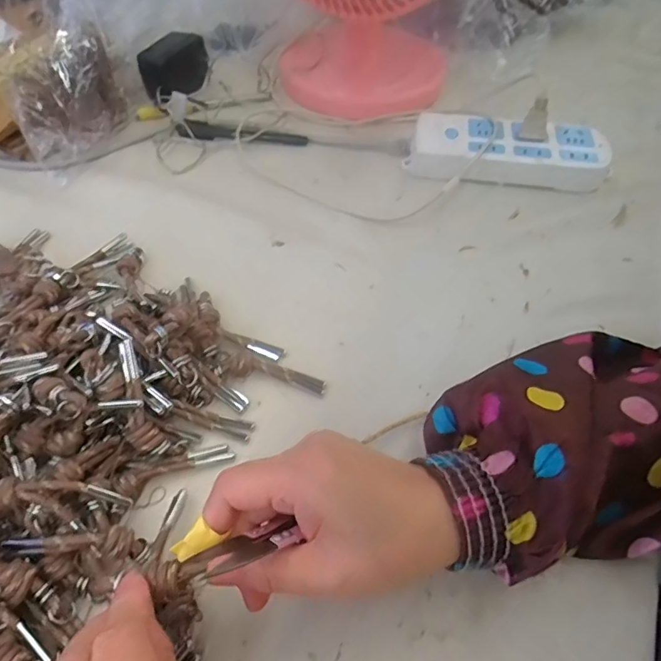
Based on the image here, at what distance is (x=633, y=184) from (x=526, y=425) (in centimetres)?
35.4

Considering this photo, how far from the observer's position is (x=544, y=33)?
26.39 inches

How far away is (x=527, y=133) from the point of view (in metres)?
0.473

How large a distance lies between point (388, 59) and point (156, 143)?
0.304 meters

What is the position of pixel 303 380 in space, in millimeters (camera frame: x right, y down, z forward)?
(-18, 34, 343)

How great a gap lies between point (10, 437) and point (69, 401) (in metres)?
0.037

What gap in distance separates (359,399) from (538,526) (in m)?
0.149

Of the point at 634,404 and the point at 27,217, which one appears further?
the point at 27,217

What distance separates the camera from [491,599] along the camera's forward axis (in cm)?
26.5

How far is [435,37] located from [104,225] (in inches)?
19.28

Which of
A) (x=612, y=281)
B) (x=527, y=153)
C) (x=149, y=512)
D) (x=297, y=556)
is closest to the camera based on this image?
(x=297, y=556)

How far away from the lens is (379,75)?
2.030ft

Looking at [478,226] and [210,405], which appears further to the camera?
[478,226]

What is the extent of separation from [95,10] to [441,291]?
0.427m

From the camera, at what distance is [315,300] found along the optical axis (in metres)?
0.394

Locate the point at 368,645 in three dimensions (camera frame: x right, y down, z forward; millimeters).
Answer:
(20, 161, 254)

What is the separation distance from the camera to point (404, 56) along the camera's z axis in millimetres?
602

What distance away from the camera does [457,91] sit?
0.592 metres

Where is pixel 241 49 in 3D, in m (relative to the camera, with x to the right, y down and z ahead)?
(-0.105, -0.330, 0.582)

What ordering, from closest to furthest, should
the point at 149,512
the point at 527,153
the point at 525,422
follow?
the point at 525,422
the point at 149,512
the point at 527,153

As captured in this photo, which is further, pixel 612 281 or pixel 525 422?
pixel 612 281

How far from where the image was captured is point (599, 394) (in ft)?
0.879

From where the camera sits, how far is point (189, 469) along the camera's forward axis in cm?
30.1
